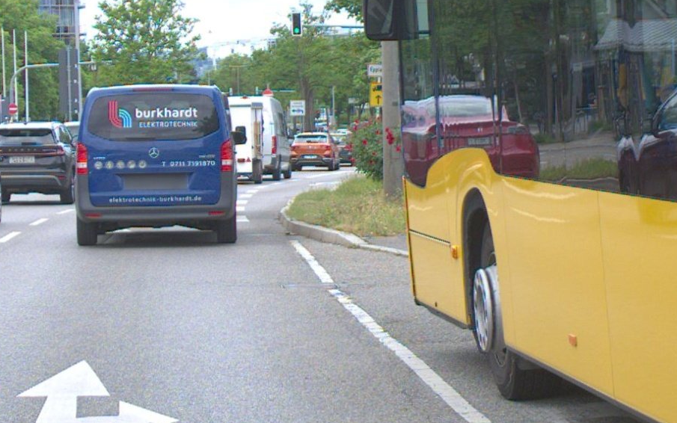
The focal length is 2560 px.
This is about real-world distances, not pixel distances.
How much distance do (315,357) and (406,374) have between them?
1.13 metres

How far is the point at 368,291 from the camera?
72.2ft

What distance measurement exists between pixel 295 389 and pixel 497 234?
1.50 m

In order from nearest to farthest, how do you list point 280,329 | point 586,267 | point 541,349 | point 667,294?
point 667,294
point 586,267
point 541,349
point 280,329

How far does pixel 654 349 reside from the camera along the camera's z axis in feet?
32.5

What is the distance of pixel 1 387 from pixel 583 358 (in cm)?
425

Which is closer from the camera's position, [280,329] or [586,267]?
[586,267]

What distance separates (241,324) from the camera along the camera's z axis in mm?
18430

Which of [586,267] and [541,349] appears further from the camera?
[541,349]

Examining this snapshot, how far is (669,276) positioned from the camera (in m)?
9.60

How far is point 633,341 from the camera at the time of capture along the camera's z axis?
10.3 m

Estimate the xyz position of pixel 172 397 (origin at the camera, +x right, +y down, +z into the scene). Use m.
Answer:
(-0.89, 1.00, 13.82)

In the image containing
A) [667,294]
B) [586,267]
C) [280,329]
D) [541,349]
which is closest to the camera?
[667,294]

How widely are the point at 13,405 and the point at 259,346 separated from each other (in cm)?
366

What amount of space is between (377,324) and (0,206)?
16.8 metres

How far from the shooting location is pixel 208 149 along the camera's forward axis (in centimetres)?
2899

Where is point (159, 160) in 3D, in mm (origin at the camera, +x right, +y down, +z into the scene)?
(-2018, -571, 28948)

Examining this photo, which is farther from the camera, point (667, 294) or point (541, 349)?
point (541, 349)

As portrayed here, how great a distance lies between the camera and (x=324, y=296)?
21.4 metres

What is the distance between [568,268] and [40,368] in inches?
192

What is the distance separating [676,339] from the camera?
952 centimetres

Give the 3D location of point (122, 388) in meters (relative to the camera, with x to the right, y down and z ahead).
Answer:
(-1.20, 0.98, 14.24)

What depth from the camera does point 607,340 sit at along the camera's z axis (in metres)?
10.8
